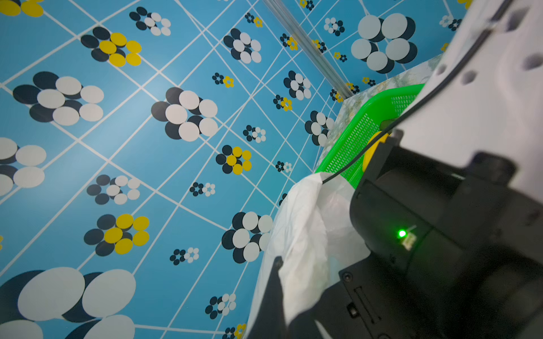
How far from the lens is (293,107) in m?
0.769

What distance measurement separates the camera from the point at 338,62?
0.830 metres

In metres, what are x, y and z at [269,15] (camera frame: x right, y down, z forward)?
(-0.056, -0.526, 0.752)

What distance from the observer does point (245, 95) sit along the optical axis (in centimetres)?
66.8

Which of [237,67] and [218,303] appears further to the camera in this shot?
[237,67]

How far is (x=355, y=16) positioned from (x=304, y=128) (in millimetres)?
407

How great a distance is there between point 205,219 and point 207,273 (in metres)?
0.142

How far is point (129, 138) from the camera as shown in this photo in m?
0.487

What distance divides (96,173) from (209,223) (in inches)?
11.43

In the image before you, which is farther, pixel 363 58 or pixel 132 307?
pixel 363 58

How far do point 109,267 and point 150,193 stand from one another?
0.168 metres

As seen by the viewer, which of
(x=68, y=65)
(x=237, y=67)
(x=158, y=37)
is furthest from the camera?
(x=237, y=67)

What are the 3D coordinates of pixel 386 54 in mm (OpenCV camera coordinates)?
(385, -362, 715)

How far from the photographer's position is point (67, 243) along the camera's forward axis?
0.410 metres

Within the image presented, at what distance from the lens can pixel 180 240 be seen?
520 mm

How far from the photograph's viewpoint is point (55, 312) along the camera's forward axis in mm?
391

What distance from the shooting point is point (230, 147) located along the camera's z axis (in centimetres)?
62.1

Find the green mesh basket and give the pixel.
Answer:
(361, 132)
